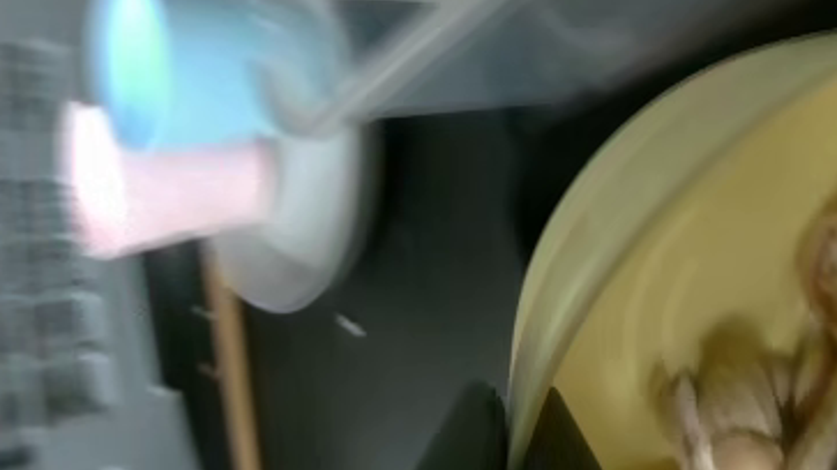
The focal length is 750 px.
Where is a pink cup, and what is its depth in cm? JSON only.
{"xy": [157, 201], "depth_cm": 36.3}
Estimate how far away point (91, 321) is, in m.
0.474
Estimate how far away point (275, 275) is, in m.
0.402
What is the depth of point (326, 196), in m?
0.373
